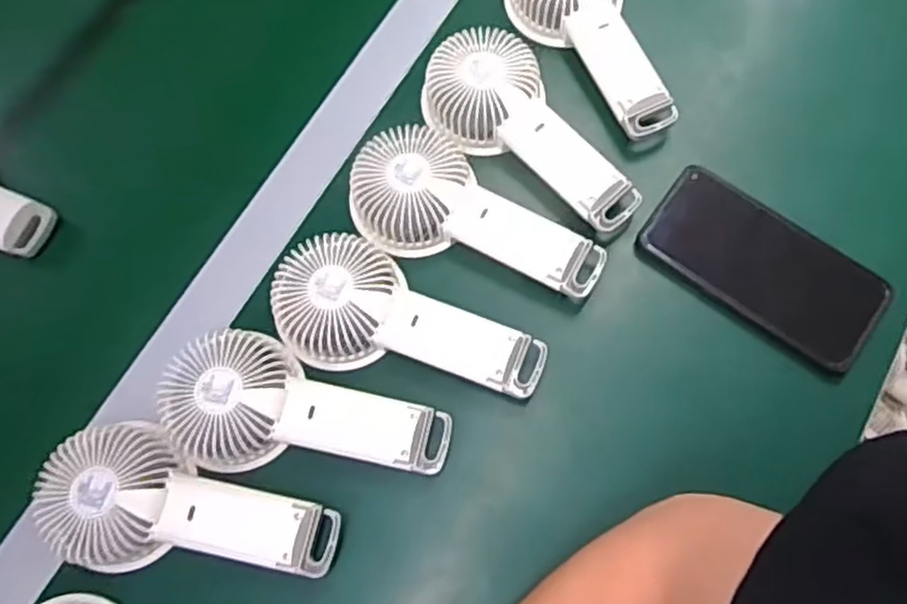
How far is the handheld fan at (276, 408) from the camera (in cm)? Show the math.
Edge pixels: (157, 414), (450, 416)
Real size ~ 18.1 cm
Apparent size = sqrt((450 - 157)**2 + (416 - 414)**2) = 293 px
Focal length ~ 710 px
Distance = focal length * real size / apparent size = 710 * 18.1 / 293 = 43.9 cm
